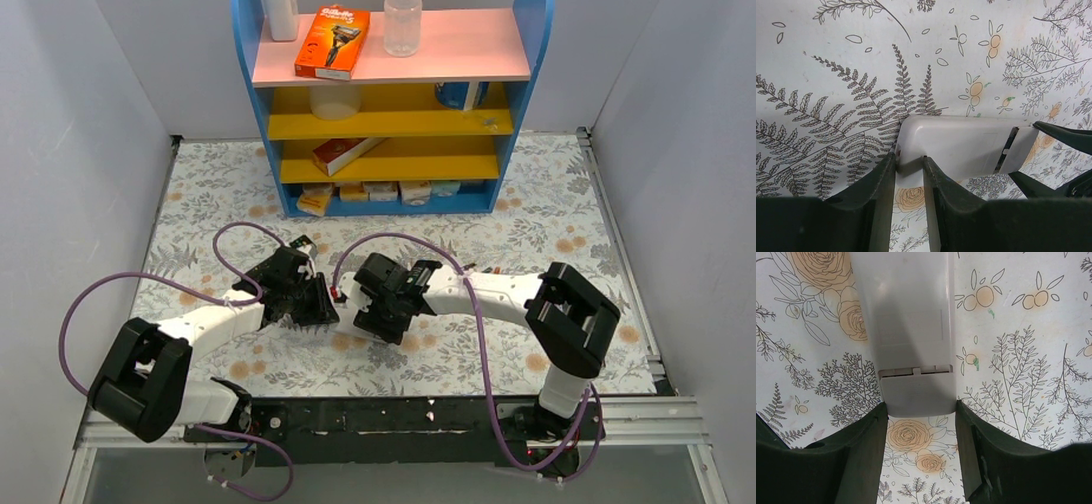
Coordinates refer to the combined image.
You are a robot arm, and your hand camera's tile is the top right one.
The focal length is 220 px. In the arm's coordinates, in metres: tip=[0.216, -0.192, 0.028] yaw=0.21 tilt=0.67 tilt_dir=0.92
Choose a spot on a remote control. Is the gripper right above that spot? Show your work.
Remote control: at (959, 143)
Going straight down, the gripper lands at: (909, 160)
Gap right in the image ≈ 0.039 m
Gap up in the image ≈ 0.006 m
Image right, in the arm's axes = (cos(yaw), sin(yaw)) = (cos(0.21), sin(0.21)) = (0.978, 0.208)
Image up, in the arm's axes = (-sin(yaw), cos(yaw)) = (-0.208, 0.978)
Move = gap right * image right + gap up * image up = 0.039 * (0.978, 0.208) + 0.006 * (-0.208, 0.978) = (0.037, 0.014) m
New position = tip + move = (0.216, -0.192) + (0.037, 0.014) = (0.253, -0.178) m
Distance to move = sqrt(0.037^2 + 0.014^2) = 0.040 m
Lined up (within 0.02 m)? 0.040 >= 0.02, so no
